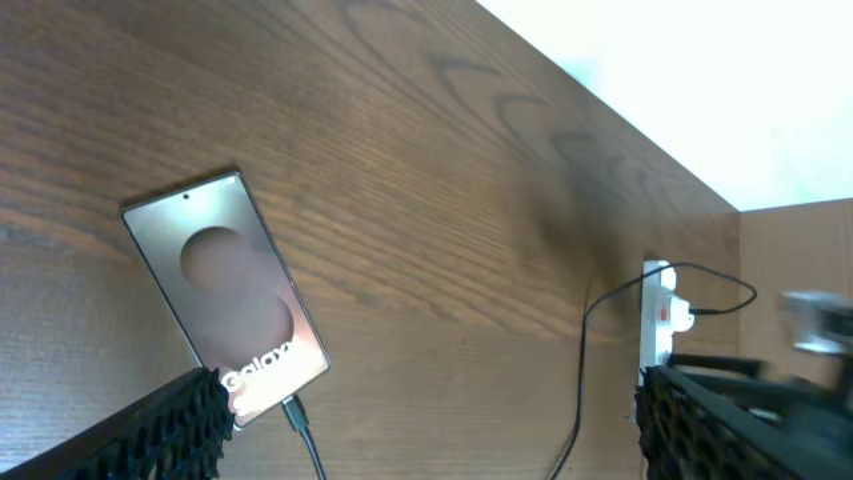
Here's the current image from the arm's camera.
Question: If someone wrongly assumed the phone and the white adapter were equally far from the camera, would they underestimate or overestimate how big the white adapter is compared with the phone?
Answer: underestimate

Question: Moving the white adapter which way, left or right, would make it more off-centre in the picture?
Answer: right

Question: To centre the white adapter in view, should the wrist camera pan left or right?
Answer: right

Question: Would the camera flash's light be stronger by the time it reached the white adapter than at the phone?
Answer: no

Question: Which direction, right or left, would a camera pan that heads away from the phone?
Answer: right

